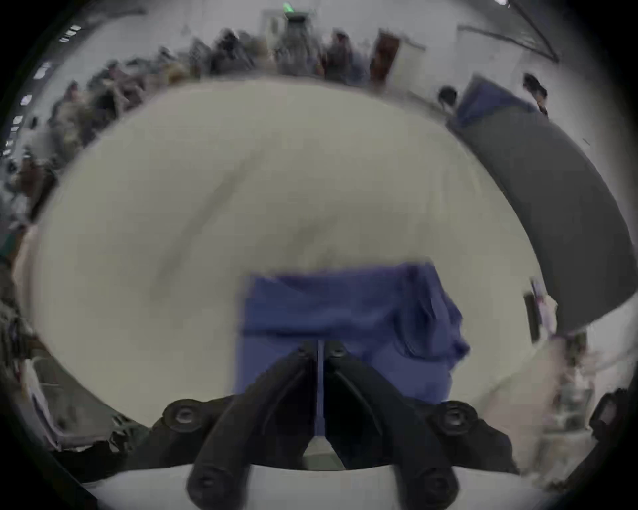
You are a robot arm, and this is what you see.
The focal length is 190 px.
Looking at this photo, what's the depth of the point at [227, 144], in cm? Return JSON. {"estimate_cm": 54.4}
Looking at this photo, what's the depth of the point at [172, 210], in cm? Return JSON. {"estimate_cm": 44.9}
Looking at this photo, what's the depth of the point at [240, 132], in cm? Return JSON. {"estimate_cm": 56.7}
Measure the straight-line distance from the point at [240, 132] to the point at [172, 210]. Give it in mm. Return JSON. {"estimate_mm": 371}
